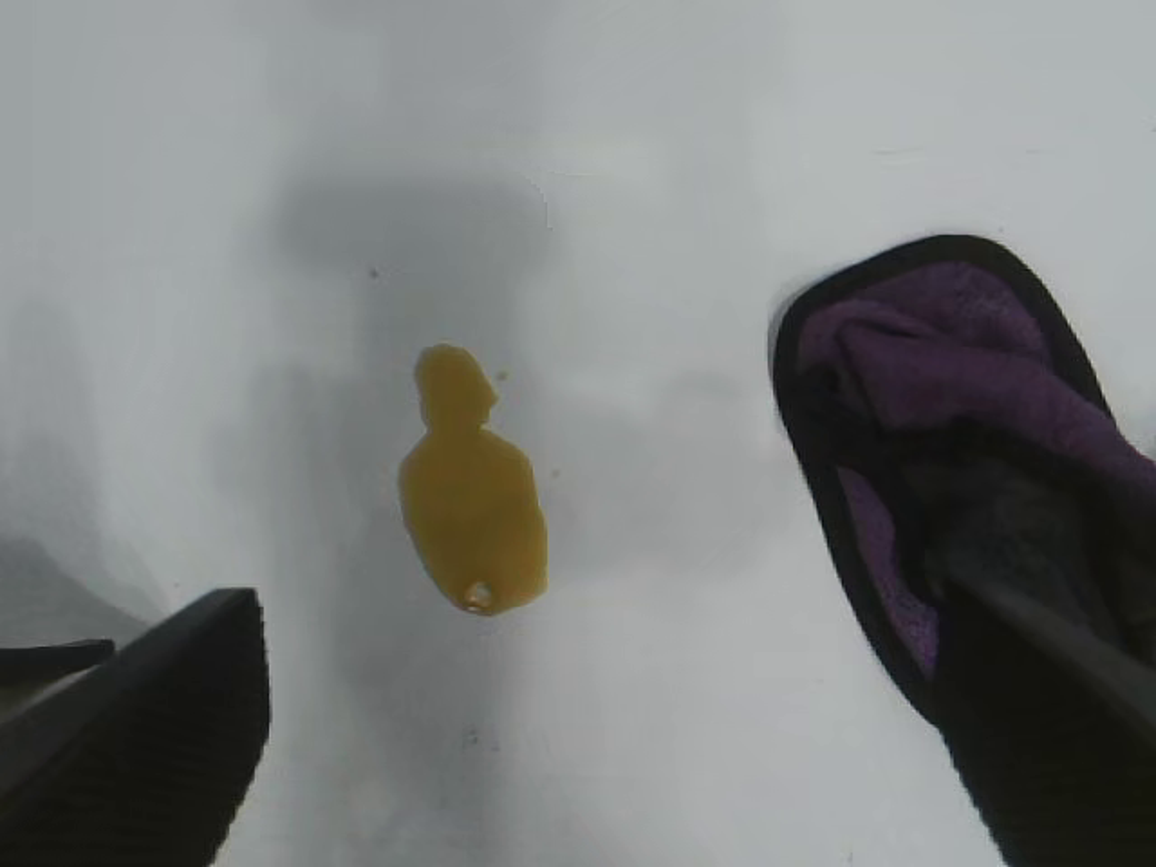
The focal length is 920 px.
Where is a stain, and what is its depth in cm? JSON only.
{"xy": [475, 522], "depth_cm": 28.8}
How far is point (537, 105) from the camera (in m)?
0.30
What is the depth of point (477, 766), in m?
0.28
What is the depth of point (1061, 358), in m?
0.24
